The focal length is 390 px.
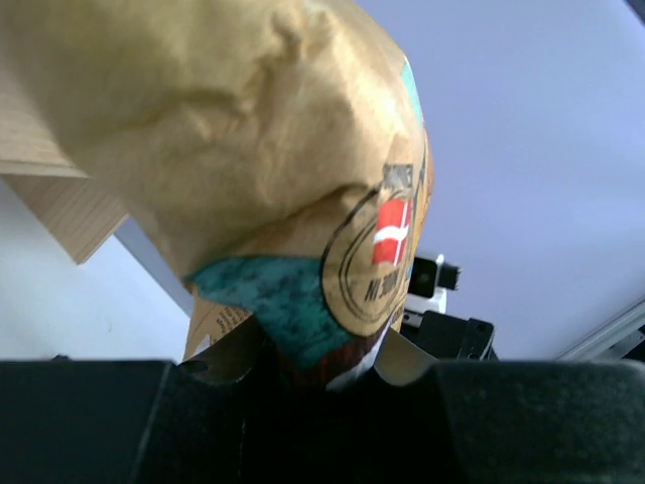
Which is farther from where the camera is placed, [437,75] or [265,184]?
[437,75]

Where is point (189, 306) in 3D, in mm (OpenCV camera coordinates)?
(-269, 121, 788)

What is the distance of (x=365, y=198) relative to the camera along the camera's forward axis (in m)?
0.07

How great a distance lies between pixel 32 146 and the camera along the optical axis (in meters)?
0.38

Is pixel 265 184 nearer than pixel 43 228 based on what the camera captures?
Yes

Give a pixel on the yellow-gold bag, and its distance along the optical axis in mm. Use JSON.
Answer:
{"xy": [252, 132], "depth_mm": 64}

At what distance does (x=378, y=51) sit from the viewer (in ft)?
0.23

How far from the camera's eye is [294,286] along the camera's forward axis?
7.2cm

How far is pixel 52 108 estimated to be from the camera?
0.07 metres

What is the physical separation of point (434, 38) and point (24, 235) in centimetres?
74.2

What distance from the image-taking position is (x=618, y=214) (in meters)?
0.71

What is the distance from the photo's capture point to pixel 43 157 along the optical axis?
38.2 cm

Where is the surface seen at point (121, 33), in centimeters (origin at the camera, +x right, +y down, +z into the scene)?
(-2.9, -3.1, 5.6)

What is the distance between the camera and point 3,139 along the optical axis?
1.161 feet

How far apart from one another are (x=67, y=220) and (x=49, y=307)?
0.16 metres

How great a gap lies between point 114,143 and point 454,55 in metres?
0.75

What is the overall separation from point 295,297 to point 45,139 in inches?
17.81

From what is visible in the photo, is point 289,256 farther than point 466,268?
No
